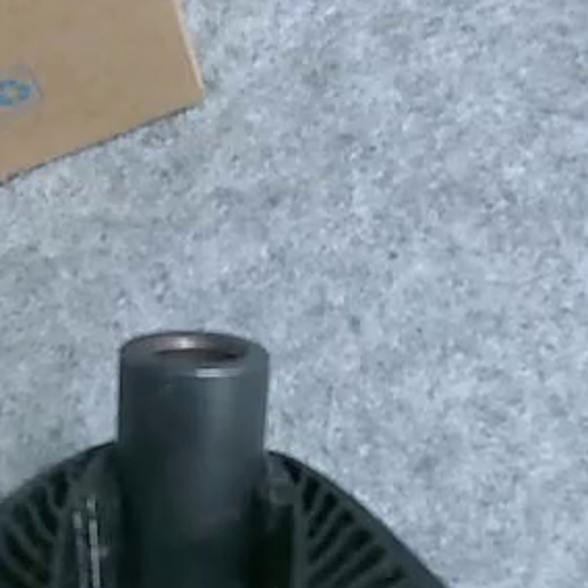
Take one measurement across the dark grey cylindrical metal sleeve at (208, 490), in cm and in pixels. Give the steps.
True size ≈ 1.8 cm
Edge pixels: (120, 487), (263, 492)
Apparent size = √((263 - 120)² + (492 - 487)²) = 143 px
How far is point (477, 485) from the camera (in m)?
0.162
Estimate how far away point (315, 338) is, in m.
0.178
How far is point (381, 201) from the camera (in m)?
0.189
